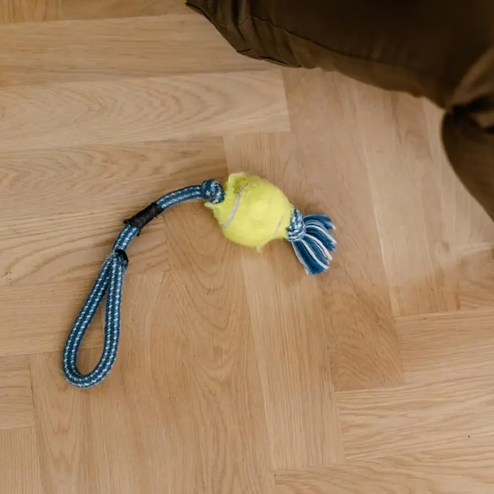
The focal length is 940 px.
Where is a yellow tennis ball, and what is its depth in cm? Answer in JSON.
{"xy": [252, 211], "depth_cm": 82.2}
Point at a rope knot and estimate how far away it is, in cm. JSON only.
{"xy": [296, 226], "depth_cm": 84.7}
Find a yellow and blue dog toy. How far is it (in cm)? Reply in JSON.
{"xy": [237, 224], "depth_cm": 83.2}
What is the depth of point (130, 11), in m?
0.899
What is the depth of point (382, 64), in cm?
72.7
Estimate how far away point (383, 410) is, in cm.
86.9
